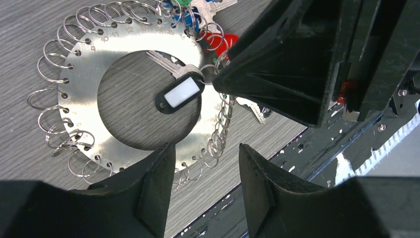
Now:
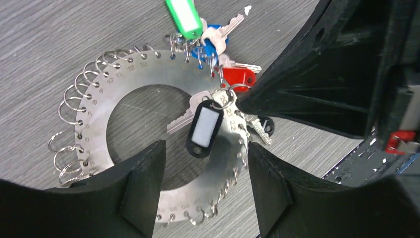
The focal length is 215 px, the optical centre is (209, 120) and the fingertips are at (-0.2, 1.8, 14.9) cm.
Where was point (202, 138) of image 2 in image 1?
[176, 99]
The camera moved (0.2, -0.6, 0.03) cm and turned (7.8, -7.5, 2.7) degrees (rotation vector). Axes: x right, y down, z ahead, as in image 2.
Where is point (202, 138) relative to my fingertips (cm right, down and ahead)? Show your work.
Same point in image 1: (176, 99)
Lens distortion: small
Corrected for the turn = (176, 99) rotated by (-7.8, 7.5, -2.7) degrees = (204, 129)
Parallax in y = 129 - 138 = -9 px, too small to triangulate
Depth by eye ~ 16.6 cm
Right of the camera = (x - centre x) * depth / focal length = (202 - 209) * 16.6 / 215 = -0.5 cm
Down from the camera = (y - centre y) * depth / focal length = (138 - 120) * 16.6 / 215 = 1.4 cm
Offset = (right, down, depth) - fingertips = (-0.5, 1.4, 16.6) - (-0.2, 1.8, 14.9) = (-0.3, -0.4, 1.7) cm
If I closed now, would that point be between the fingertips? maybe
